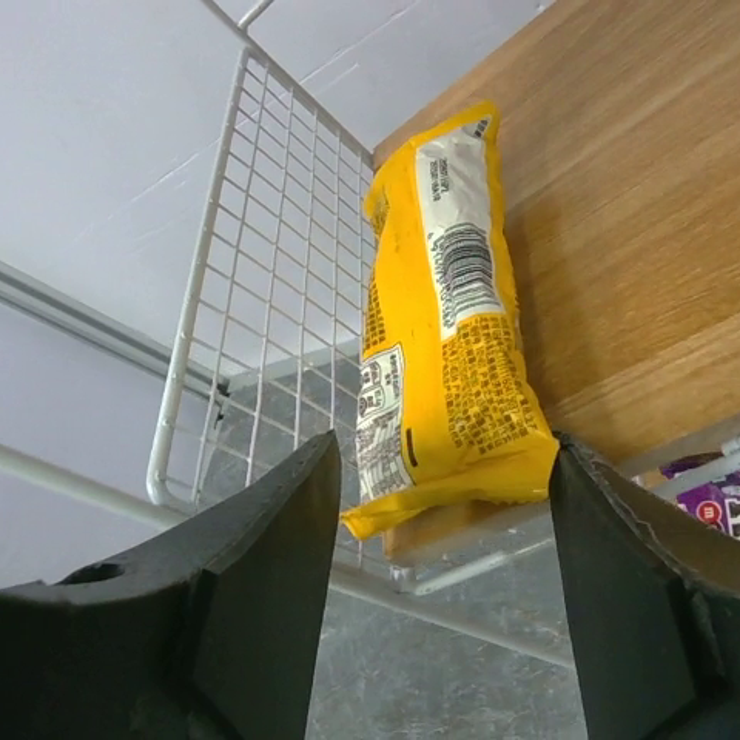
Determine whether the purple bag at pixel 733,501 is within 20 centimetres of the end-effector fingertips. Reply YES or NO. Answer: NO
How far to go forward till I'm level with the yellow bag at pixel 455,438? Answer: about 0.6 centimetres
